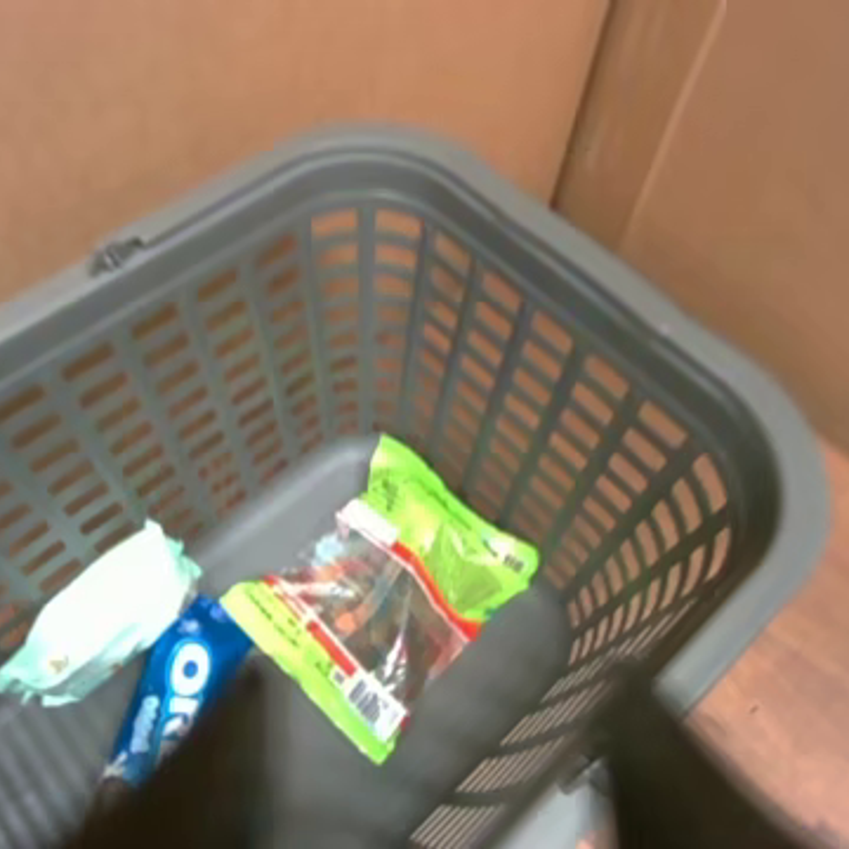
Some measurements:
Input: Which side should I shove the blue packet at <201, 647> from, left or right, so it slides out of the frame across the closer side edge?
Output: right
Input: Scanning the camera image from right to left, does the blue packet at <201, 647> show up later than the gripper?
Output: yes
